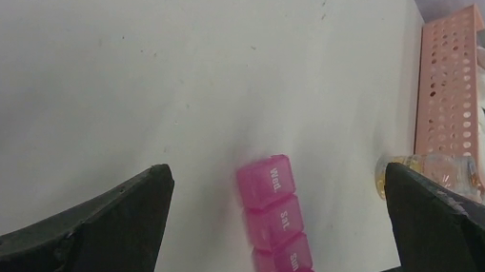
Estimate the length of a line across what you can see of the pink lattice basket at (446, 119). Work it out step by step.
Actual size ≈ 8.1 cm
Opposite edges: (419, 81), (475, 83)
Apparent size = √((475 - 419)² + (83 - 81)²) = 56 px
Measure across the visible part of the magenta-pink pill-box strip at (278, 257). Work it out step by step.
Actual size ≈ 4.1 cm
Opposite edges: (254, 263), (310, 250)
Apparent size = √((310 - 254)² + (263 - 250)²) = 57 px
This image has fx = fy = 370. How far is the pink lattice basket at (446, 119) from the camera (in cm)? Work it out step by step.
Distance = focal length × actual size / apparent size = 370 × 8.1 / 56 = 53.5 cm
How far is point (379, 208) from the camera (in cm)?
40.6
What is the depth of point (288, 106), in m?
0.30
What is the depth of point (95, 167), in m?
0.18
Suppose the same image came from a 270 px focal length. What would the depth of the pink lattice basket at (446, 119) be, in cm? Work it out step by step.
Distance = focal length × actual size / apparent size = 270 × 8.1 / 56 = 39.1 cm
